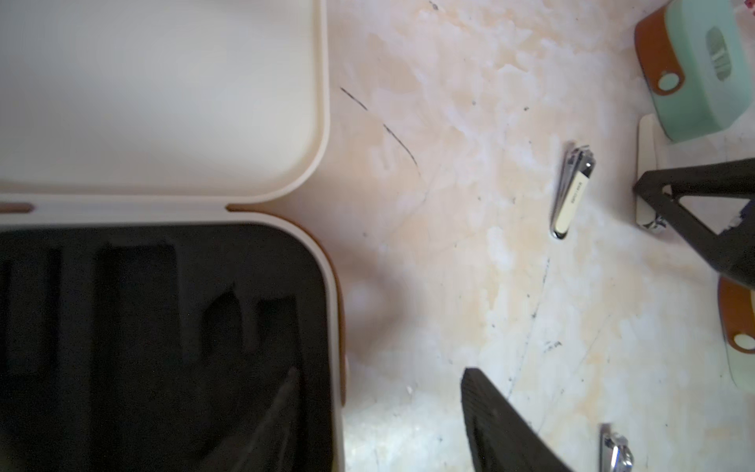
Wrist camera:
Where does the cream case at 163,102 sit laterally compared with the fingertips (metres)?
Left 0.074m
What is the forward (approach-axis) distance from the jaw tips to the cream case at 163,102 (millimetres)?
37mm
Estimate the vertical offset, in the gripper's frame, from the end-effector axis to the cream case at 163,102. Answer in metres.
Up 0.085m
